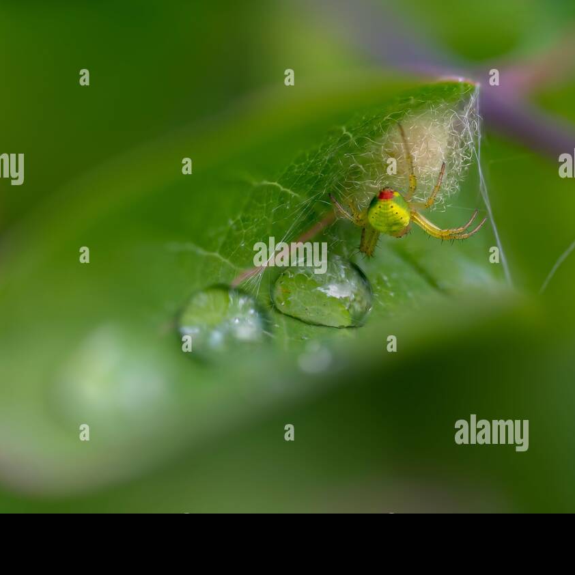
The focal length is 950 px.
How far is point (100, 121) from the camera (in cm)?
10.0
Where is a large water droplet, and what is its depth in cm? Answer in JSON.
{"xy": [324, 293], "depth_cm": 7.6}
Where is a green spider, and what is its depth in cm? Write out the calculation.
Pixel: (401, 212)
Edge pixels: (339, 214), (477, 210)
Apparent size = √((477 − 339)² + (214 − 210)²) = 138 px
Real size ≈ 1.1 cm
Depth = focal length × real size ÷ apparent size = 950 × 1.1 ÷ 138 = 7.6 cm
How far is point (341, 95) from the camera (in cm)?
6.4
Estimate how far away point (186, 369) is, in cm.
7.7
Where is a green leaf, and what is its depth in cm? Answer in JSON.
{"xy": [189, 254], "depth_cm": 7.3}
